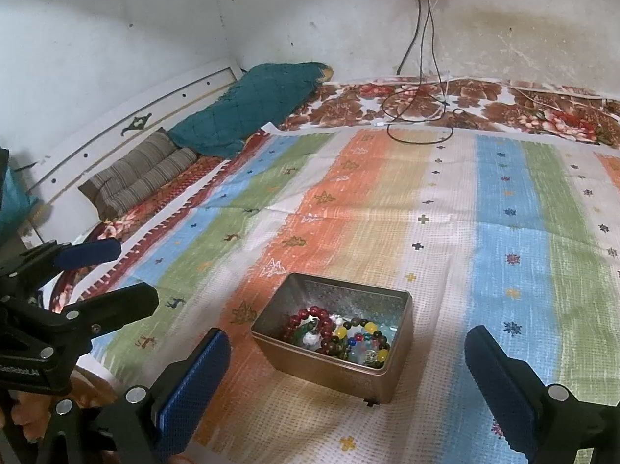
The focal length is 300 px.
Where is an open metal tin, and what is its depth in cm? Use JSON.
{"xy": [393, 371], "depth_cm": 25.5}
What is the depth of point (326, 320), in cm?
34.9
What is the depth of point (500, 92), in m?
0.830
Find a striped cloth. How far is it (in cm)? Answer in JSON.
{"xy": [524, 234], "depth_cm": 40.3}
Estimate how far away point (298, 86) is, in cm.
103.9
